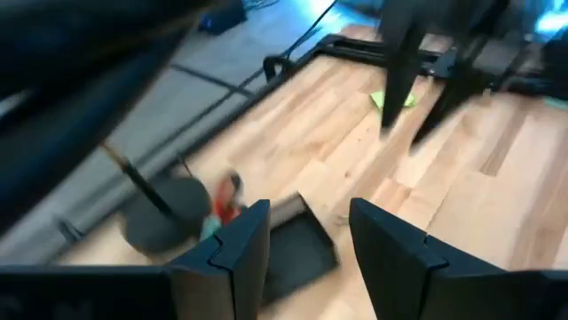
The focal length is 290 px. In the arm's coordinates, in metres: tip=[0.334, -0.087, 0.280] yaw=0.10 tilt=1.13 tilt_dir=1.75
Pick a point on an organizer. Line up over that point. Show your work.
Organizer: pixel (297, 253)
Going straight down, the gripper lands: below the picture
Error right in the picture ≈ -0.042 m
Error up in the picture ≈ 0.132 m
Picture right, in the arm's axes = (cos(yaw), sin(yaw)) = (cos(0.10), sin(0.10)) = (0.995, 0.100)
Picture up, in the arm's axes = (-sin(yaw), cos(yaw)) = (-0.100, 0.995)
Move = error right × picture right + error up × picture up = -0.042 × (0.995, 0.100) + 0.132 × (-0.100, 0.995) = (-0.055, 0.127) m
New position = tip + move = (0.334, -0.087) + (-0.055, 0.127) = (0.279, 0.040) m
Distance to move = √((-0.055)² + 0.127²) = 0.138 m
Lined up to begin with (within 0.02 m)? 0.138 ≥ 0.02, so no
